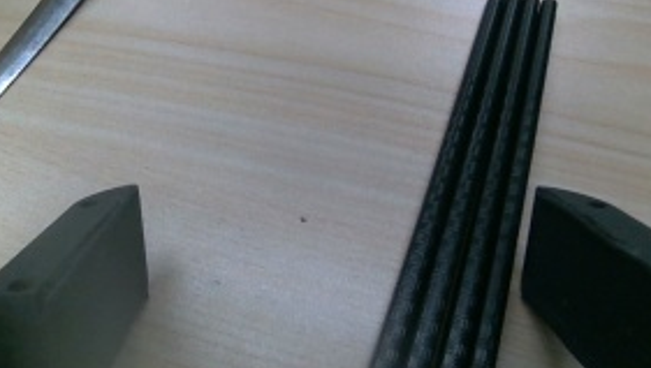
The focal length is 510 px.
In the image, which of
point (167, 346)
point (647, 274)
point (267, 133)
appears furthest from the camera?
point (267, 133)

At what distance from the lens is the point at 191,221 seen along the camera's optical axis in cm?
10.9

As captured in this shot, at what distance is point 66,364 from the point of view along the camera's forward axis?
60 mm

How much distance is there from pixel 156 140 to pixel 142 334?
4.6cm

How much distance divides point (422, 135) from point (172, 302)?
69mm

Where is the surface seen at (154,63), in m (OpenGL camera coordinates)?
(-0.045, 0.032, -0.130)

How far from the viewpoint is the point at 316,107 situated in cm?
12.6

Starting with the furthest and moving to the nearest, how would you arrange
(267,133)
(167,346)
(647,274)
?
(267,133)
(167,346)
(647,274)

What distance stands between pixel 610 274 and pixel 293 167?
67 millimetres

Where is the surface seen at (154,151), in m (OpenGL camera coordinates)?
(-0.041, 0.008, -0.117)

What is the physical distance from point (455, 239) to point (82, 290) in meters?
0.075

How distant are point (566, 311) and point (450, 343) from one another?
24 millimetres

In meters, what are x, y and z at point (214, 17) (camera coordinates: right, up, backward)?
(-0.031, 0.047, -0.139)

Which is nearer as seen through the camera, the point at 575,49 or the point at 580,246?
the point at 580,246

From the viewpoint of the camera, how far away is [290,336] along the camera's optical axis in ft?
0.324

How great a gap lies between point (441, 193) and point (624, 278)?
1.90 inches

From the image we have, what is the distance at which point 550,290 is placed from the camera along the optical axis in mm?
85

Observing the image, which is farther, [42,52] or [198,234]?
[42,52]

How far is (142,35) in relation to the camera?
13.5cm

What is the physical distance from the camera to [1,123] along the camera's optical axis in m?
0.119

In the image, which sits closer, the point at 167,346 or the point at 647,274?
the point at 647,274

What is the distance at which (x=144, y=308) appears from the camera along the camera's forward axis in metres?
0.099

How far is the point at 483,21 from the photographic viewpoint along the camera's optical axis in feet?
0.464
